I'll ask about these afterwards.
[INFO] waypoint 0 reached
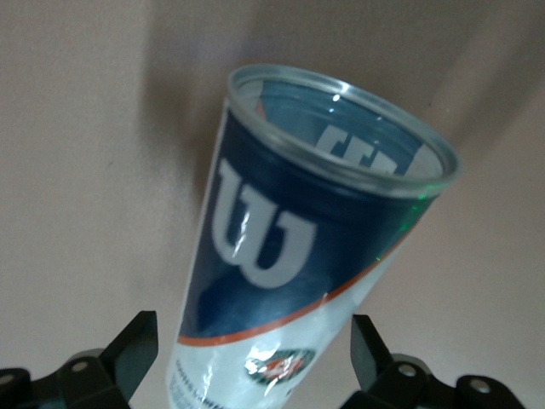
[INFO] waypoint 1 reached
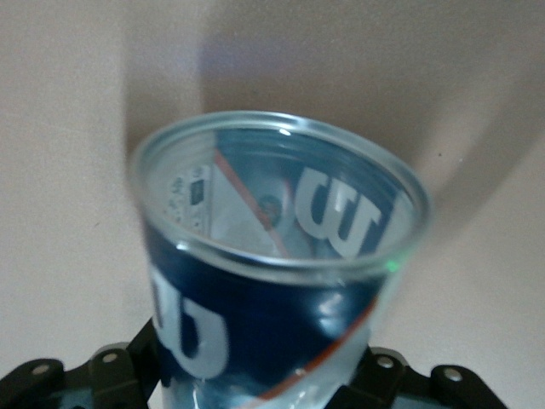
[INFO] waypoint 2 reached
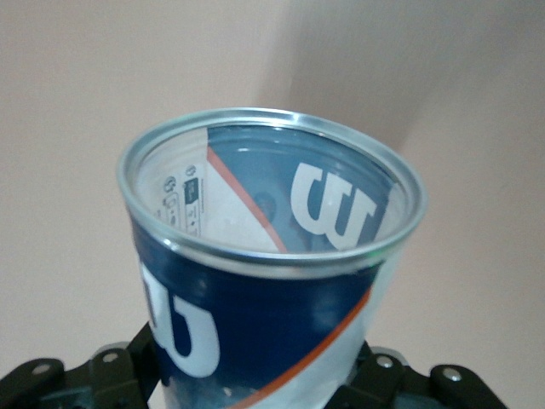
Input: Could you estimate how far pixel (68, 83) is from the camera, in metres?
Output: 0.248 m.
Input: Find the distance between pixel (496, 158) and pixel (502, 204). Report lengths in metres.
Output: 0.036 m.
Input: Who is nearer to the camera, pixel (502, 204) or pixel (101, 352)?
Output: Pixel (101, 352).
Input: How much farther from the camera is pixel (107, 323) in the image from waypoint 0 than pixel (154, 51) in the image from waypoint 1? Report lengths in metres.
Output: 0.130 m.
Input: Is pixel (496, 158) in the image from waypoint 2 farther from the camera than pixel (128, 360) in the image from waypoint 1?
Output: Yes.
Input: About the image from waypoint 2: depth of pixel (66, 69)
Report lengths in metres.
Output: 0.244 m.
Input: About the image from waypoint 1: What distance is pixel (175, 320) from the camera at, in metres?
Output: 0.109 m.
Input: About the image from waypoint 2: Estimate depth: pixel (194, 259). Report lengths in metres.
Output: 0.084 m.
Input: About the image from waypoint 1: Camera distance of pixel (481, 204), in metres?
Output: 0.132 m.
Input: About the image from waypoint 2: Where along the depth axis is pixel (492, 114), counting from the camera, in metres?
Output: 0.227 m.
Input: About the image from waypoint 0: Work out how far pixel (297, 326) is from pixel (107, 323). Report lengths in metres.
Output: 0.177 m.
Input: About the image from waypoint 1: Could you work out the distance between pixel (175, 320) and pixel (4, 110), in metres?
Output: 0.097 m.
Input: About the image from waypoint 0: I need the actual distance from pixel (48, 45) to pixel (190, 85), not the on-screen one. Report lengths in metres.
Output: 0.054 m.
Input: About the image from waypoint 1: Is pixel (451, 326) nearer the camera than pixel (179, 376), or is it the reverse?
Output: Pixel (179, 376).
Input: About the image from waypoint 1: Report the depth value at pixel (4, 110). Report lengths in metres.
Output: 0.117 m.
